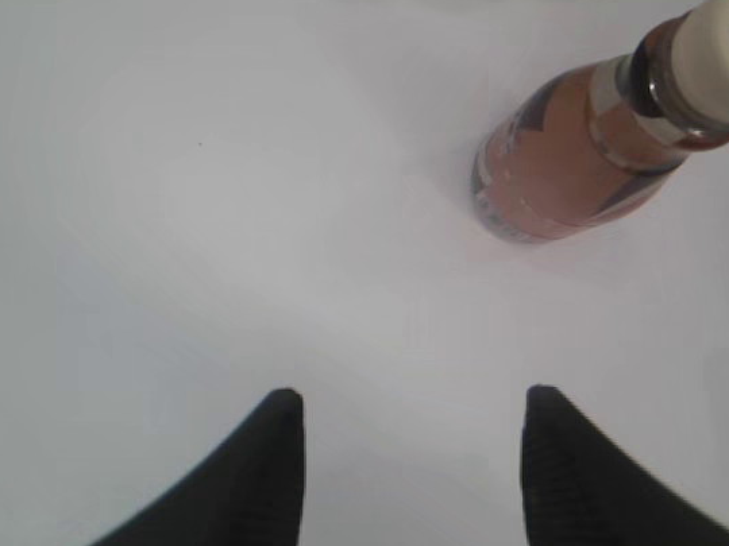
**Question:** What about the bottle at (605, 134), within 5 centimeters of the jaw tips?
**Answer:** no

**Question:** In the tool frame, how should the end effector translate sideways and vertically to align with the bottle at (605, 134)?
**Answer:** right 5.7 centimeters, then up 3.7 centimeters

